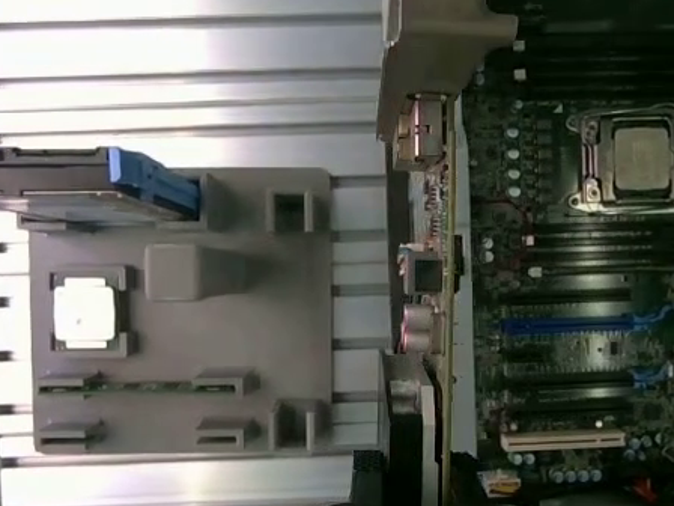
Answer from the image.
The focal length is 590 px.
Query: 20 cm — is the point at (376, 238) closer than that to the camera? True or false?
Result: False.
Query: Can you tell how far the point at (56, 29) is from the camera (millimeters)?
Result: 463 mm.
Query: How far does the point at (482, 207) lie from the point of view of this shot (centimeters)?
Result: 41.7 cm.
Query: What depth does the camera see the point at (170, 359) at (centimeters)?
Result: 44.4 cm.
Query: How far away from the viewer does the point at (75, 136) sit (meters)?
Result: 0.461 m.
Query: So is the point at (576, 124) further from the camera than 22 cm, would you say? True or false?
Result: True.
